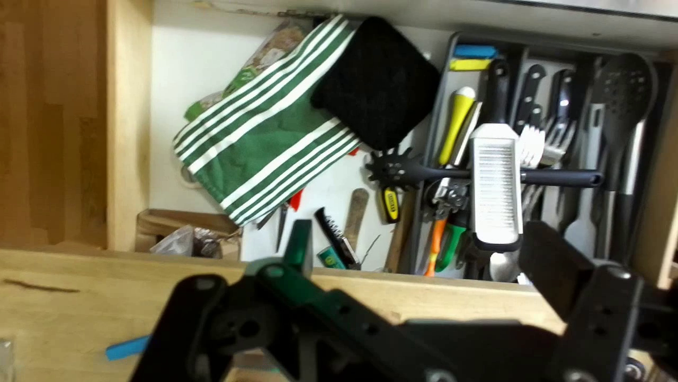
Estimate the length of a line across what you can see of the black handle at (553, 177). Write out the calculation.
True size: about 11.9 cm
Edges: (521, 177), (602, 179)
Apparent size = sqrt((602 - 521)^2 + (179 - 177)^2) = 81 px
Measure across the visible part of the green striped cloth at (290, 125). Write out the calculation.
True size: about 15.9 cm
Edges: (255, 78), (323, 170)
Apparent size = sqrt((323 - 255)^2 + (170 - 78)^2) = 114 px
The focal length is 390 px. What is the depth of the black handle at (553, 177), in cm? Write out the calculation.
Depth = focal length * true size / apparent size = 390 * 11.9 / 81 = 57.3 cm
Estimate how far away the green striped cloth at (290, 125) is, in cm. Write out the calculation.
Depth = focal length * true size / apparent size = 390 * 15.9 / 114 = 54.4 cm
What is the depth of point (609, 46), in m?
0.540
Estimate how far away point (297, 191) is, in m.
0.577
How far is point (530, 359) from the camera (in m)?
0.084
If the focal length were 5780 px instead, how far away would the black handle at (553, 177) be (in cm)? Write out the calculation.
Depth = focal length * true size / apparent size = 5780 * 11.9 / 81 = 849.2 cm
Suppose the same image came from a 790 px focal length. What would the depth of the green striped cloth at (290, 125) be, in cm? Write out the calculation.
Depth = focal length * true size / apparent size = 790 * 15.9 / 114 = 110.2 cm
